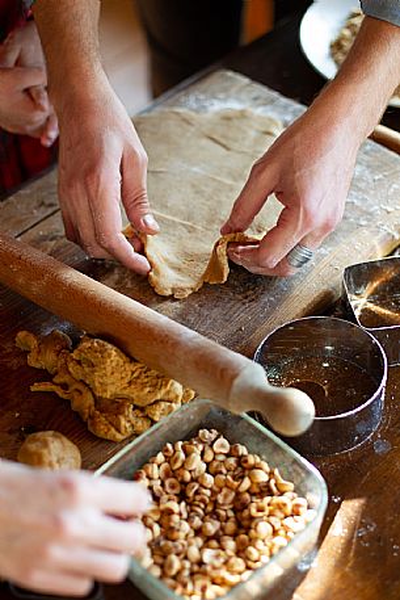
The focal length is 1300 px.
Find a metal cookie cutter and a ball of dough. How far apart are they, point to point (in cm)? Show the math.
Metal cookie cutter: at (329, 380), depth ≈ 102.0 cm
Ball of dough: at (50, 450), depth ≈ 93.8 cm
Difference in the image plane ≈ 21.4 cm
Depth difference = 102.0 - 93.8 = 8.2 cm
Total distance = sqrt(difference in the image plane^2 + depth difference^2) = sqrt(21.4^2 + 8.2^2) = 22.9 cm
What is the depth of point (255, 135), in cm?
126.3
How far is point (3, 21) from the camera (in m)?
1.304
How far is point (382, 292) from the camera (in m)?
1.090
